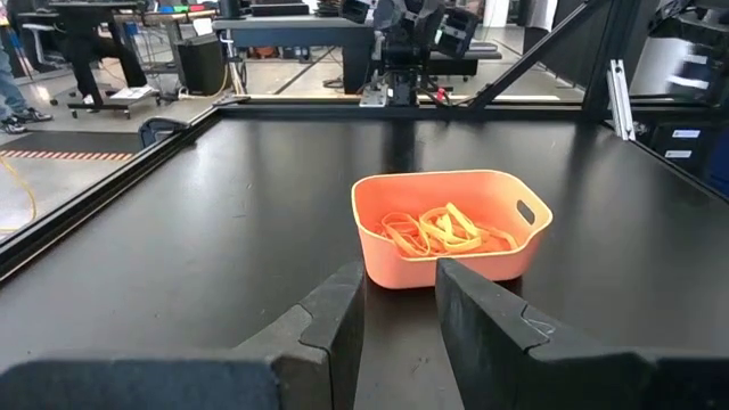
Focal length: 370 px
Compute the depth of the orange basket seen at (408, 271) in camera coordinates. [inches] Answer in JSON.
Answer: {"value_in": 11.0}
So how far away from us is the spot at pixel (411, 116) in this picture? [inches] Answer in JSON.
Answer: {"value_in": 27.3}
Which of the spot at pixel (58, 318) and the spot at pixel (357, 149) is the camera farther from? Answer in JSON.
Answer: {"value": "spot at pixel (357, 149)"}
